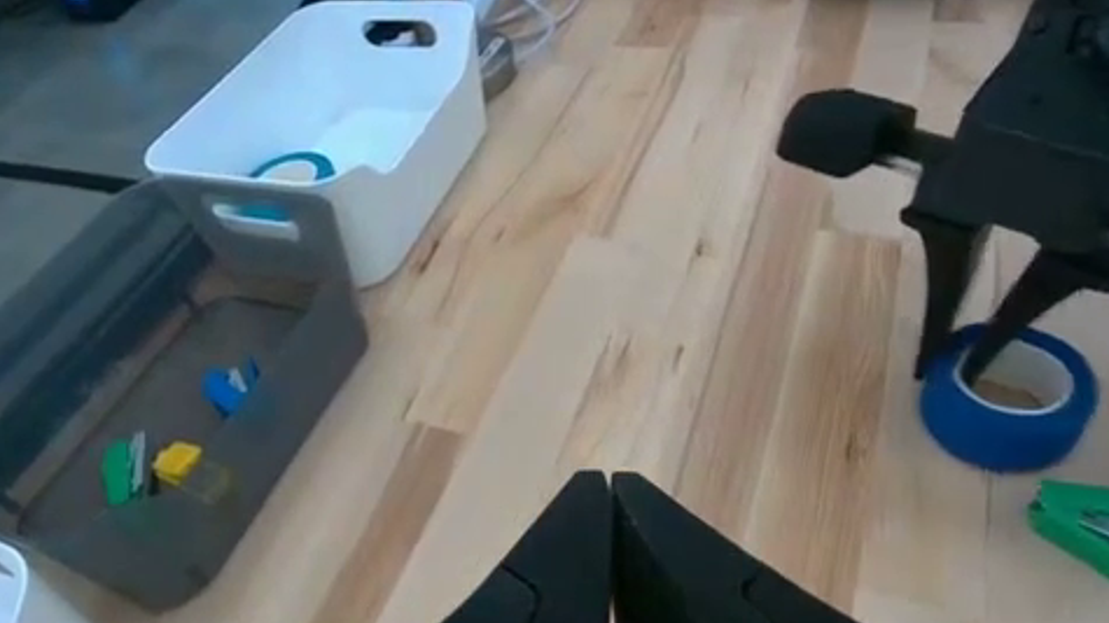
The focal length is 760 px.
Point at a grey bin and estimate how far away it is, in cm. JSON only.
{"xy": [171, 295], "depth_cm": 44.4}
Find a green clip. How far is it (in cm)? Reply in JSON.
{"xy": [1100, 523], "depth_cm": 27.2}
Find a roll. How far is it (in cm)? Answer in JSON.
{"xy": [1000, 435], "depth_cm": 29.3}
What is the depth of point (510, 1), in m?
0.633
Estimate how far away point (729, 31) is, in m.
0.563
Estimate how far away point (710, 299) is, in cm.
39.2
